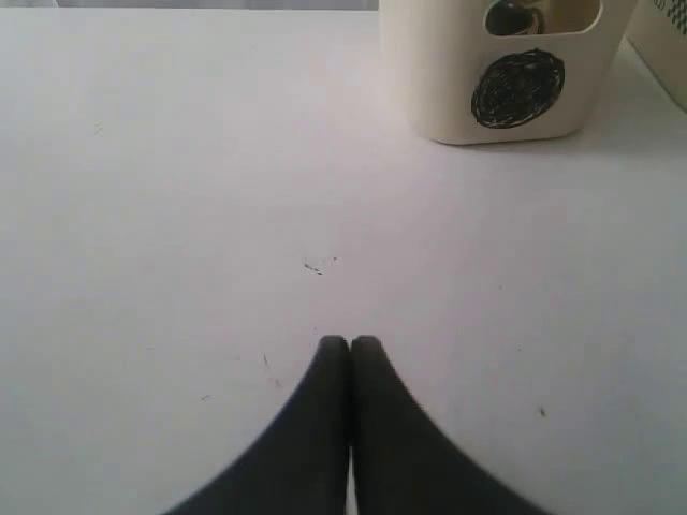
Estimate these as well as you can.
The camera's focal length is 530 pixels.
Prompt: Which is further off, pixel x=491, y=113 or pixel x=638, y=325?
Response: pixel x=491, y=113

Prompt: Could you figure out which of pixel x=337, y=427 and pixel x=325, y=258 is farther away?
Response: pixel x=325, y=258

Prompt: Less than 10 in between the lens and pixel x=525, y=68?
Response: No

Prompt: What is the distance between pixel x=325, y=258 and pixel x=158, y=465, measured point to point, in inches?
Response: 6.0

